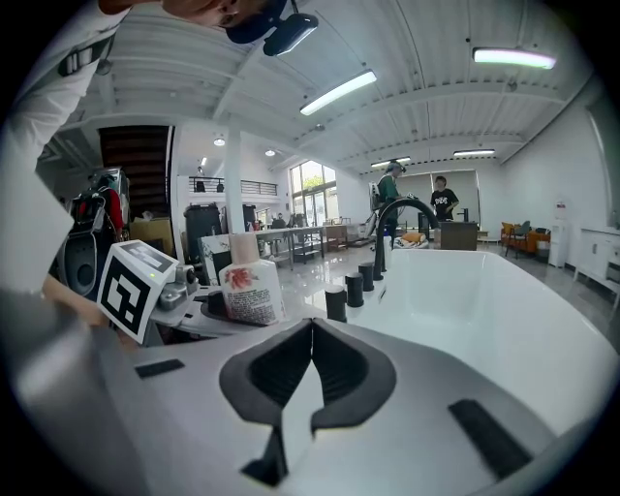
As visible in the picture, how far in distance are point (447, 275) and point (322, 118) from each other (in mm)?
3287

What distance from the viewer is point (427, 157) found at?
11.909 ft

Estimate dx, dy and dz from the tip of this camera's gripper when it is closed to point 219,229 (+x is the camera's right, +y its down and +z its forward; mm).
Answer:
(-1642, -435, 2227)

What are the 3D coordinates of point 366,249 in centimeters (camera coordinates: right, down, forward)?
(160.0, -3.2, 413.9)

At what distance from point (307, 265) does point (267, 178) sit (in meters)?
4.87

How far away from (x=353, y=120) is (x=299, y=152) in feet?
5.06

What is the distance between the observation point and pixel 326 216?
5.36 meters

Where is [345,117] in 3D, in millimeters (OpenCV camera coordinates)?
(634, -2545, 2191)

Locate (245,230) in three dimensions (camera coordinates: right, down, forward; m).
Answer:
(-1.264, -0.389, 2.619)

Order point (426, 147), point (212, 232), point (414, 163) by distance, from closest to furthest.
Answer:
1. point (212, 232)
2. point (426, 147)
3. point (414, 163)

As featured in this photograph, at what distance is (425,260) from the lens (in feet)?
2.89

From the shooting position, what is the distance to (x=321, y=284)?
207.4cm

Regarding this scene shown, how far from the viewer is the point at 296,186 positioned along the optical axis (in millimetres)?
5454

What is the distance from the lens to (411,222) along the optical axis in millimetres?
4994

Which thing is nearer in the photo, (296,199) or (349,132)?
(349,132)

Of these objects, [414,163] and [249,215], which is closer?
[249,215]

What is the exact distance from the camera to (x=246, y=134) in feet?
7.30

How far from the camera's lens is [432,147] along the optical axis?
298.1 centimetres

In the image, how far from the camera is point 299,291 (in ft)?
6.34

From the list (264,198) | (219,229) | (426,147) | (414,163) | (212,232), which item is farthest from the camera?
(264,198)

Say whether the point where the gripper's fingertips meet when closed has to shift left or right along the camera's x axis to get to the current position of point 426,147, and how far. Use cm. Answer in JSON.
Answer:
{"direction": "right", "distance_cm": 304.5}

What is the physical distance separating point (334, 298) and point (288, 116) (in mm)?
3298

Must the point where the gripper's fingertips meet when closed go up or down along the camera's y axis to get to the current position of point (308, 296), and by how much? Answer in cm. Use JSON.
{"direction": "down", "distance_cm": 51.8}

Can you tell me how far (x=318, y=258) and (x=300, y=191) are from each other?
313.5 centimetres

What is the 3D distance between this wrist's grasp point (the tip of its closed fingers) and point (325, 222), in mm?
5376

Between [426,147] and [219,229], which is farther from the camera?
[426,147]

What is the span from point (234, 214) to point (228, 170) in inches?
30.48
